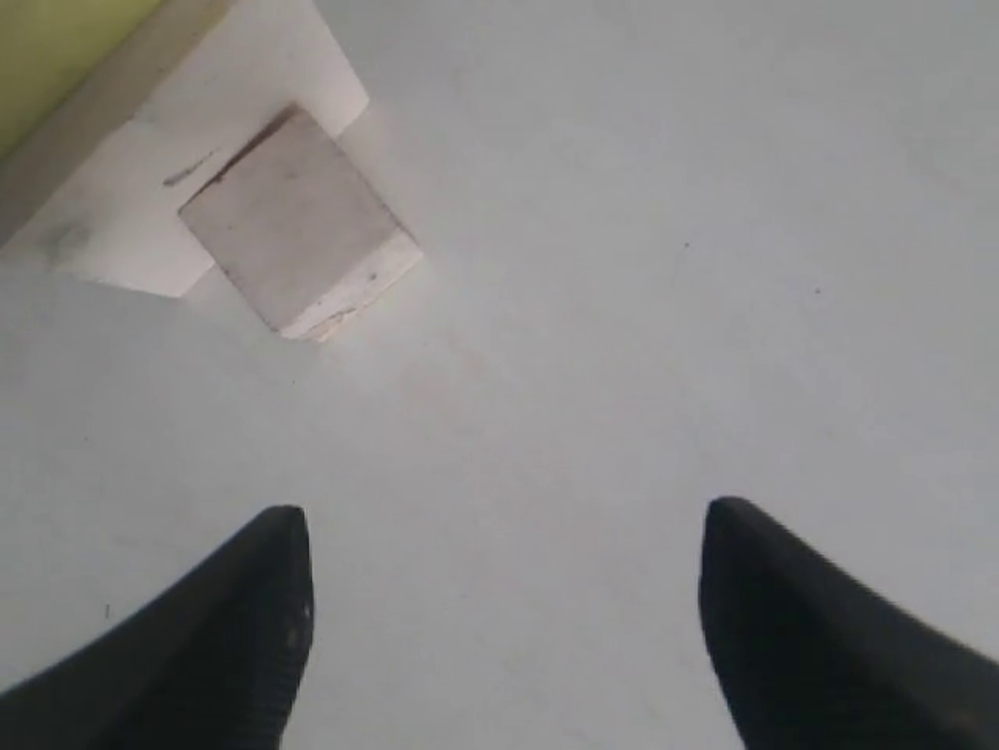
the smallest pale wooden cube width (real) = 4.0 cm
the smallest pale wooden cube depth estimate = 18.3 cm
